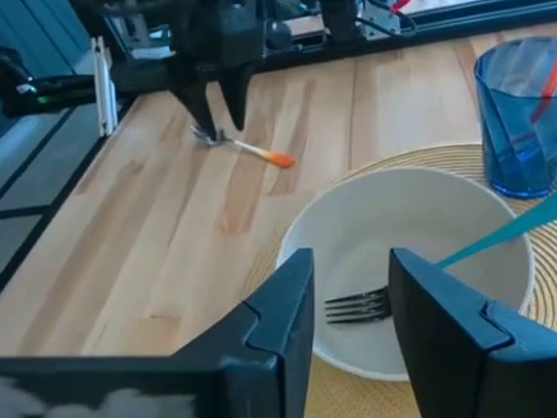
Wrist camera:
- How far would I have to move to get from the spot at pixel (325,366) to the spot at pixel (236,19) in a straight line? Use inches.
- Just about 11.6 inches.
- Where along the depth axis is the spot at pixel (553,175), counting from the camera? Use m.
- The camera is 0.320 meters from the spot at pixel (553,175).
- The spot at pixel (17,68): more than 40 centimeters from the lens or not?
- Yes
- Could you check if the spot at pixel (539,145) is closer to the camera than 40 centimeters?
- Yes
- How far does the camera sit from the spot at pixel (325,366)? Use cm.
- The spot at pixel (325,366) sits about 30.2 centimeters away.
